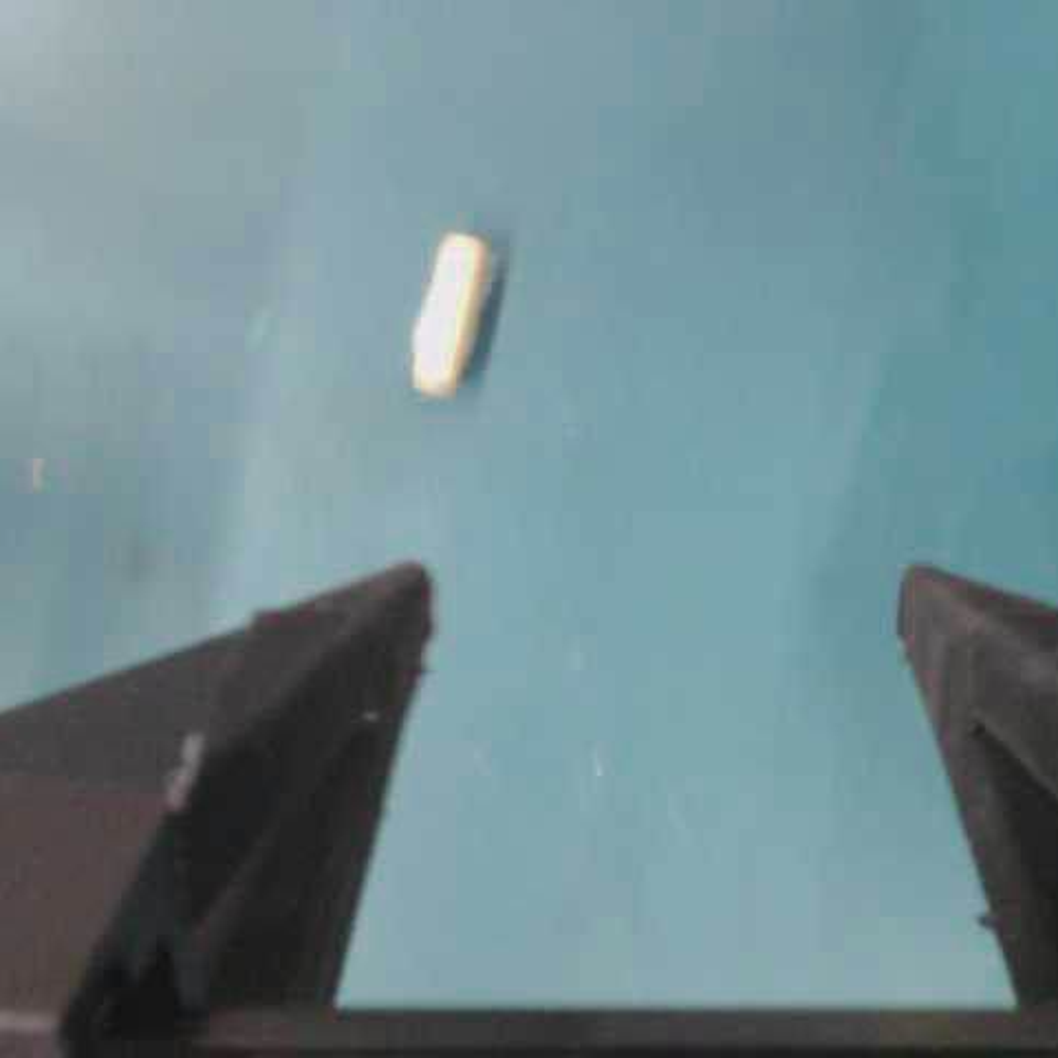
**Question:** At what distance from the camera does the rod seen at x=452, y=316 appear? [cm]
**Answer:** 25.1

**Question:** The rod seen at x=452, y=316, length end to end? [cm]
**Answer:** 2.9

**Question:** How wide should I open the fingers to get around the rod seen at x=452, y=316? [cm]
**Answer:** 1.1

